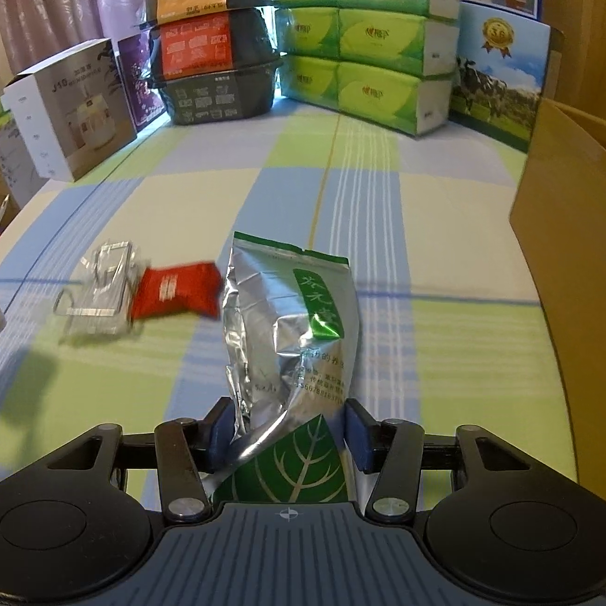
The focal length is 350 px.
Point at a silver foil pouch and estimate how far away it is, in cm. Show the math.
Position in the image: (290, 310)
Edges: (227, 367), (351, 374)
Size in pixels = sqrt((351 - 227)^2 + (374 - 367)^2) = 124 px
Real size ≈ 4.8 cm
Distance from the camera = focal length * real size / size in pixels = 350 * 4.8 / 124 = 13.5 cm
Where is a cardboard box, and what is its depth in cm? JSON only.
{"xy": [67, 104], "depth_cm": 33.0}
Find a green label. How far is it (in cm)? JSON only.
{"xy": [326, 327], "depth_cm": 13.7}
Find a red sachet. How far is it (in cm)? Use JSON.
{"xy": [178, 289], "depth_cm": 23.3}
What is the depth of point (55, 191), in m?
0.400
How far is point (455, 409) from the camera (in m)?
0.181
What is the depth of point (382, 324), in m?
0.222
